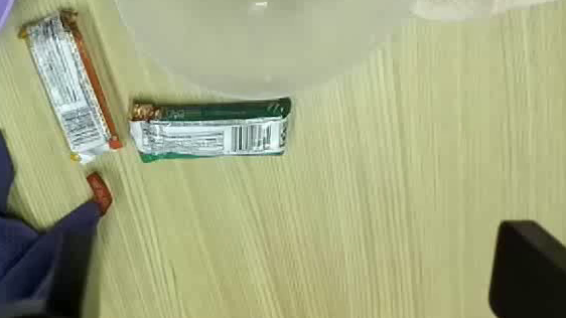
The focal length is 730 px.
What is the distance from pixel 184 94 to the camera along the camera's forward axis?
1.949 ft

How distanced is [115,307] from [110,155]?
0.173m

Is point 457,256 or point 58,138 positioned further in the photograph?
point 457,256

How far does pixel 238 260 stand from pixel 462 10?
0.958 feet

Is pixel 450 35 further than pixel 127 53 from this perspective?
Yes

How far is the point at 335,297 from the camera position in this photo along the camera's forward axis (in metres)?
0.734

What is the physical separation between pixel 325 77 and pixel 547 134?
250 millimetres

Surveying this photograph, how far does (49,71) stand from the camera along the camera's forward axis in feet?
1.767

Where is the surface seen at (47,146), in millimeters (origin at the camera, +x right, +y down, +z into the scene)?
(-198, -11, 598)

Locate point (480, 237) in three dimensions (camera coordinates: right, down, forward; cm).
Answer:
(17.9, 7.3, 71.9)

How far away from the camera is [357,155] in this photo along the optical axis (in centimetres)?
65.2

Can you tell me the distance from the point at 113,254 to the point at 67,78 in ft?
0.638

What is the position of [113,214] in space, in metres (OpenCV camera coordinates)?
(-0.152, 0.050, 0.644)

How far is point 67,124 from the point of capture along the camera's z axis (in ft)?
1.846

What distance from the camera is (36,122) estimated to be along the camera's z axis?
586 millimetres

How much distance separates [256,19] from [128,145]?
0.502 feet

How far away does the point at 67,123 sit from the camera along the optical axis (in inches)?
22.15

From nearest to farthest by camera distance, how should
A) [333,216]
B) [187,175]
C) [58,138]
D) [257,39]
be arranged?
1. [257,39]
2. [58,138]
3. [187,175]
4. [333,216]

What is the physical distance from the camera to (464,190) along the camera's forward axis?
0.688 m

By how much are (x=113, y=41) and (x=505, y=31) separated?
30.6 centimetres

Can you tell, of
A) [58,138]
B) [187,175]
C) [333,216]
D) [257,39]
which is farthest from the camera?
[333,216]

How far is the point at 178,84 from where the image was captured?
0.589m
